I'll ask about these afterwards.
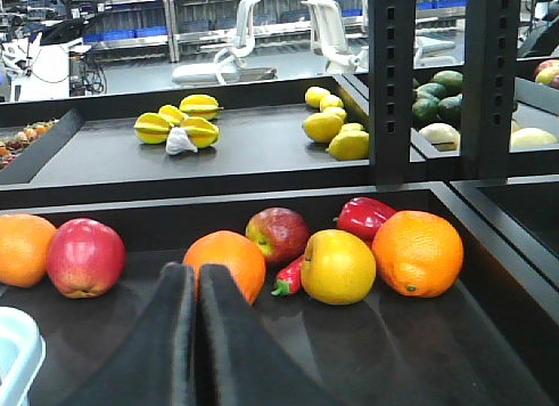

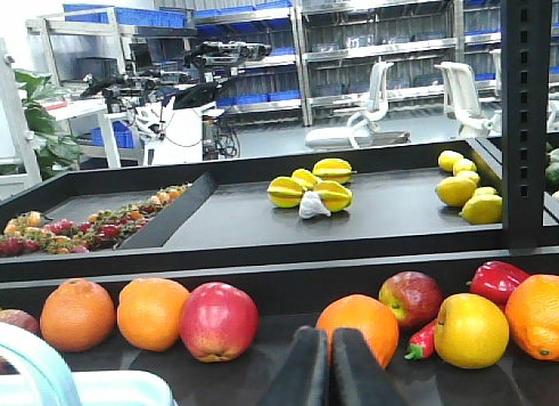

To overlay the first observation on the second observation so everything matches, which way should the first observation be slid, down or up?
down
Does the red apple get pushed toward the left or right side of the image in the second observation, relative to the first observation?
right
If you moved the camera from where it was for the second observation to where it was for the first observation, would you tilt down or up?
down
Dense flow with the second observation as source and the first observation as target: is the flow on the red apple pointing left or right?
left
